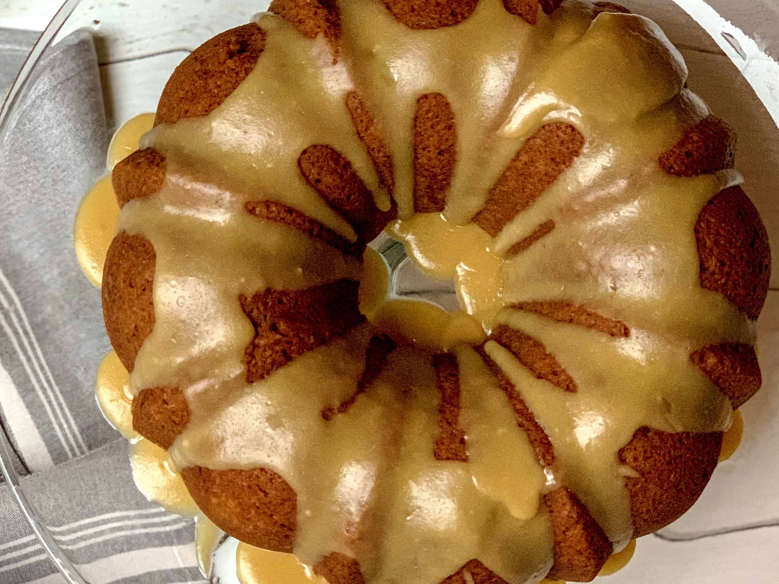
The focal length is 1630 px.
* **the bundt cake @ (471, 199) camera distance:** 58.0 centimeters
